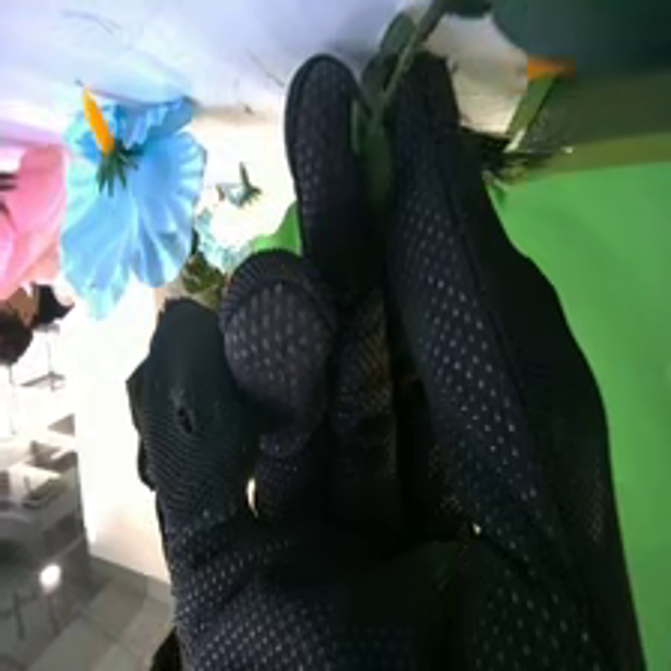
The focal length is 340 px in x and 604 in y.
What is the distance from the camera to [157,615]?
9.780 ft

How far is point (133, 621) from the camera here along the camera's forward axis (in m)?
2.941

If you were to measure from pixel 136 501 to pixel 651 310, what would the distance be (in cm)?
344.4

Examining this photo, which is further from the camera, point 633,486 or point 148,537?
point 148,537

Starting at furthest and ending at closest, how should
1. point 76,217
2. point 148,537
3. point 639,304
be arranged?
point 148,537 → point 639,304 → point 76,217

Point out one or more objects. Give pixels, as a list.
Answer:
- green stem [402,67]

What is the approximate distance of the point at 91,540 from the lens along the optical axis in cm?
315.6

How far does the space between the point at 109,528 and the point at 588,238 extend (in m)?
3.710

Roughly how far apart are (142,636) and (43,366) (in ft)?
7.396

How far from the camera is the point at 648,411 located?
3.066ft

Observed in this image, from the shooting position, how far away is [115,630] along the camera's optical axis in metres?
2.893

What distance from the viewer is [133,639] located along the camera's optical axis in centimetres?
284.7

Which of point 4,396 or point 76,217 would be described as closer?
point 76,217

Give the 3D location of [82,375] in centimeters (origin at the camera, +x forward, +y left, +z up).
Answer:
(298.3, 228.0, -21.4)

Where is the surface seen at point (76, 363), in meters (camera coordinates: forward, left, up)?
(2.985, 2.335, -0.154)

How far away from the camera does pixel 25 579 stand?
10.244 ft

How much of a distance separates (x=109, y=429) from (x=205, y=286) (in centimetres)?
109.4

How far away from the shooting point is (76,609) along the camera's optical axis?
118.27 inches
